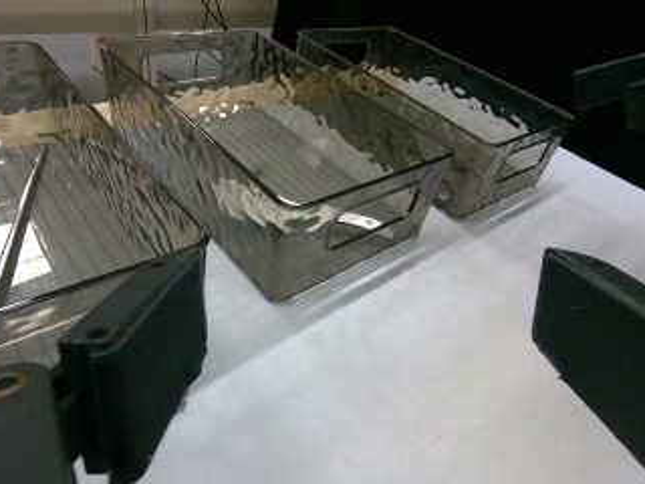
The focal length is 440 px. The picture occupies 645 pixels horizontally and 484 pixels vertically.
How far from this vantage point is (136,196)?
260 mm

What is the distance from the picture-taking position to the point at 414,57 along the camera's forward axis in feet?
1.767

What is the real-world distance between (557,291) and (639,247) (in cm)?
41.0

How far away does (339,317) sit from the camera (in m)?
0.276

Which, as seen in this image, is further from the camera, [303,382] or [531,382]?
[531,382]

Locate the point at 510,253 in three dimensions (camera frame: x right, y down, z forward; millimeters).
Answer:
(158, 9, 361)

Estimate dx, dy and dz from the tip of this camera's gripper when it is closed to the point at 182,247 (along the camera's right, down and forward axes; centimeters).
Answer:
(-8.5, -0.5, 11.3)

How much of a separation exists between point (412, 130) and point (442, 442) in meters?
0.219

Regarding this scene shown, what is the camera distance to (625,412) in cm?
7.3

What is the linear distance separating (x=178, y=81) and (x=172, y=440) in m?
0.334

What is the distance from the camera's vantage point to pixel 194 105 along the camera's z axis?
1.443 feet

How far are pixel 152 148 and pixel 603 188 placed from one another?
1.564 feet

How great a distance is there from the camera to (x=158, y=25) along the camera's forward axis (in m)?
1.466

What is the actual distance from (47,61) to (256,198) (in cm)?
21.4

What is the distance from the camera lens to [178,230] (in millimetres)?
226

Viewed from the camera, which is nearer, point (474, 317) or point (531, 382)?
point (531, 382)

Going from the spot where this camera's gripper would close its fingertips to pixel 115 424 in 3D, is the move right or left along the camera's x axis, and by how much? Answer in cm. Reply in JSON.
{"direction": "left", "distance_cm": 4.4}

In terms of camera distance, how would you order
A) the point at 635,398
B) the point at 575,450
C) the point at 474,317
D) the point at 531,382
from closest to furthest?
the point at 635,398 < the point at 575,450 < the point at 531,382 < the point at 474,317

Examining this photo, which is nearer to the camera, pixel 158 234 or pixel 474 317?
pixel 158 234

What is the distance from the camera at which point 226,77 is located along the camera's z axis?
45.1 centimetres

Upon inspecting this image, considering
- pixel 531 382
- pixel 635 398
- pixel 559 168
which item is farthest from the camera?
pixel 559 168

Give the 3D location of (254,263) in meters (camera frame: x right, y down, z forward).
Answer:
(-0.041, 0.013, 0.272)

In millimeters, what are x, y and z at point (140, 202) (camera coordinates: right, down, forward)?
(-106, -23, 258)

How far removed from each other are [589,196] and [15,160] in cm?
54.1

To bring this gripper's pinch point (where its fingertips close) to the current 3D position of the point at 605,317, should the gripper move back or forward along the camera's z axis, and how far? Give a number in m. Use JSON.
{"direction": "back", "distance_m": 0.038}

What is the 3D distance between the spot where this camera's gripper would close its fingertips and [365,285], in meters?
0.191

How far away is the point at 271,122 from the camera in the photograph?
0.456 meters
